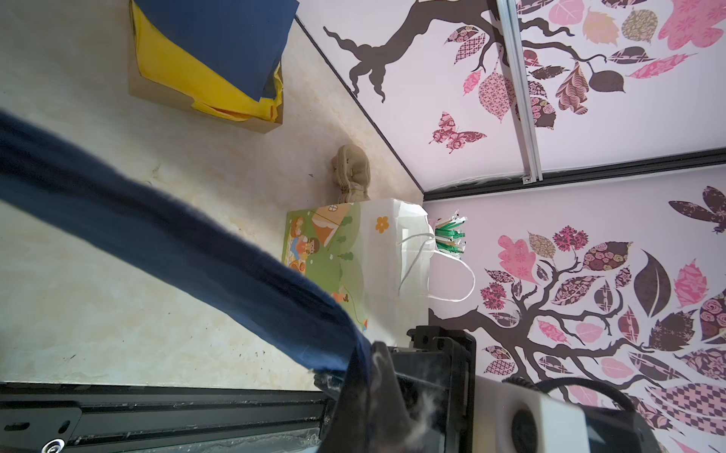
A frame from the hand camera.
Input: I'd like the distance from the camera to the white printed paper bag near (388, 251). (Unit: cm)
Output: 36.7 cm.
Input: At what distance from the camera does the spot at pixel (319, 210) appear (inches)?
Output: 18.9 in.
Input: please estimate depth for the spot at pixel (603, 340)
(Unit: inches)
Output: 26.0 in.
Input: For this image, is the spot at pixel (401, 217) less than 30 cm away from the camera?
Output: No.
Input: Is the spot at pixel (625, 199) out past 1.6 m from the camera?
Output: No.
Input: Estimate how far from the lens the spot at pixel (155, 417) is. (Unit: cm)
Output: 34.2 cm.
